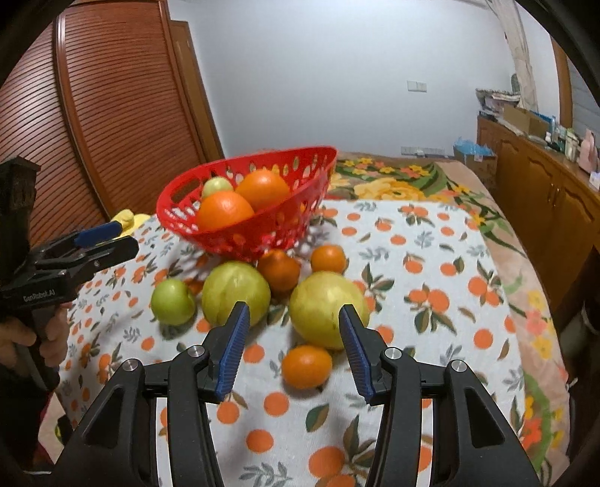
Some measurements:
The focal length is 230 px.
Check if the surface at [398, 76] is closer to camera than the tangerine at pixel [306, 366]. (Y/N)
N
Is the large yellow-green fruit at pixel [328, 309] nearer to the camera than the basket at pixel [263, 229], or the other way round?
the large yellow-green fruit
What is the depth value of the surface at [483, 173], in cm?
roughly 118.3 centimetres
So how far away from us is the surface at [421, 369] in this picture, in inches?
roughly 2.7 inches
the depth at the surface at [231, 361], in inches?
roughly 3.2 inches
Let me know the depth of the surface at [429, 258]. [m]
roughly 0.233 metres
